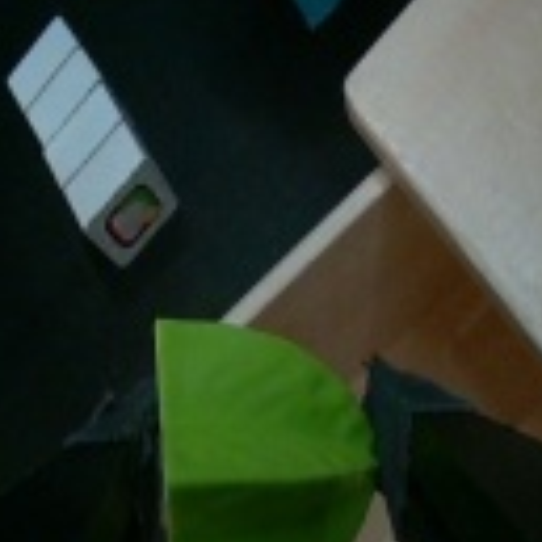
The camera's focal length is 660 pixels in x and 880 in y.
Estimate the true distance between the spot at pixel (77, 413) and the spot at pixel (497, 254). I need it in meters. 0.199 m
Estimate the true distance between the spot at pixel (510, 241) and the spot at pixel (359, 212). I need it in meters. 0.043 m
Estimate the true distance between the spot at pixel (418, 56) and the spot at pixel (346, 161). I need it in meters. 0.108 m
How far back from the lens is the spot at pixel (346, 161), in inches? 11.2 in
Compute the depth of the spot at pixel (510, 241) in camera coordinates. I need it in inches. 6.1 in
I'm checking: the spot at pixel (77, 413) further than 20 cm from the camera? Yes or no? yes
